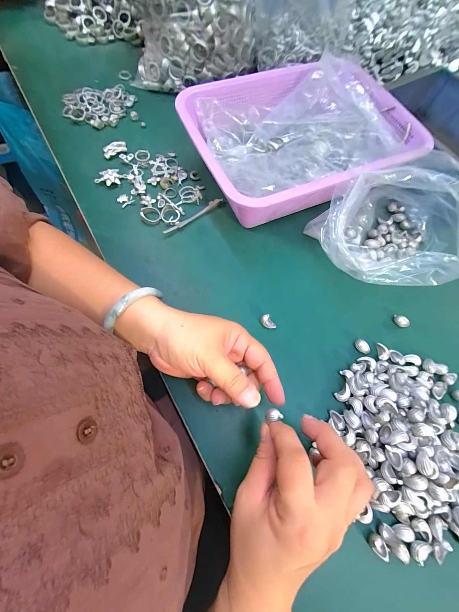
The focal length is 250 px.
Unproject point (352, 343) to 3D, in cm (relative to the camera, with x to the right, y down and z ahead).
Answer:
(14.9, 4.6, 30.9)

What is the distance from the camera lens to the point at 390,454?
24.1 centimetres

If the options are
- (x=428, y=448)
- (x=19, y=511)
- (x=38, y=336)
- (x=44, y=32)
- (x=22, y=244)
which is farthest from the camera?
(x=44, y=32)

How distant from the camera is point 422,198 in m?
0.374

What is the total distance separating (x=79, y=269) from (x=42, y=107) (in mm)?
389

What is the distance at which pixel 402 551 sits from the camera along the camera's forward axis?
0.743 ft

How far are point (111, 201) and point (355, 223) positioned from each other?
351 millimetres

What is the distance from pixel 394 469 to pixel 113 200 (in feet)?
1.524

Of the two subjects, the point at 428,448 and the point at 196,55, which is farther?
the point at 196,55

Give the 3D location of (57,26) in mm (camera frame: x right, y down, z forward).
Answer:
(-351, -570, 519)

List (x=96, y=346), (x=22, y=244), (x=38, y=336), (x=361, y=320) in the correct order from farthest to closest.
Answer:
(x=361, y=320) → (x=22, y=244) → (x=96, y=346) → (x=38, y=336)

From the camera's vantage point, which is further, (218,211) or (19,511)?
(218,211)

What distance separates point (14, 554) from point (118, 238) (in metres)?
0.313

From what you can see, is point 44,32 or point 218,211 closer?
point 218,211

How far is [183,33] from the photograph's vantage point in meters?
0.392

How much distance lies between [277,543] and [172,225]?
1.126 feet

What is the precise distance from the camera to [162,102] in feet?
1.530

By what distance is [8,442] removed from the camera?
0.125m

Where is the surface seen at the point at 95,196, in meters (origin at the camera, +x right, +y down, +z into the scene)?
(-0.195, -0.159, 0.370)

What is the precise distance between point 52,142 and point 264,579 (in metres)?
0.580

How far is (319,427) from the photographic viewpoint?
0.195 m

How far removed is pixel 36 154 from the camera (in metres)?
0.606

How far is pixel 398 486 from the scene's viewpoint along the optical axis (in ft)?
0.788
